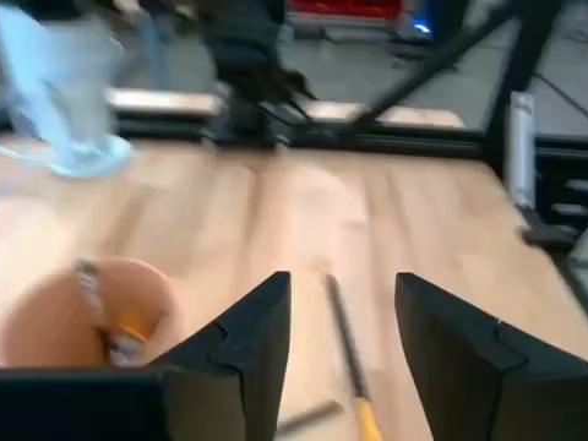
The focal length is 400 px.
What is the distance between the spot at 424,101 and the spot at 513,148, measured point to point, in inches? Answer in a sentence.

distance from the spot at 424,101 to the spot at 513,148 is roughly 107.1 in

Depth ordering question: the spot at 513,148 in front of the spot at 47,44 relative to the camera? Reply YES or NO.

NO

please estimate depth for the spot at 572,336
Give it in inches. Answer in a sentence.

Measured from the camera, the spot at 572,336 is 13.4 in away.

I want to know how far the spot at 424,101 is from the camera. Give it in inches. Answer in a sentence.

The photo places the spot at 424,101 at a depth of 118.5 in.

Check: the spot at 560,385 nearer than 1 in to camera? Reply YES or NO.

NO

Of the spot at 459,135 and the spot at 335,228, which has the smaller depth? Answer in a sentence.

Weighing the spot at 459,135 against the spot at 335,228 for camera distance, the nearer is the spot at 335,228.

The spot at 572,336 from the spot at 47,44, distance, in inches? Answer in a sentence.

A straight line from the spot at 572,336 to the spot at 47,44 would be 22.8 in long.

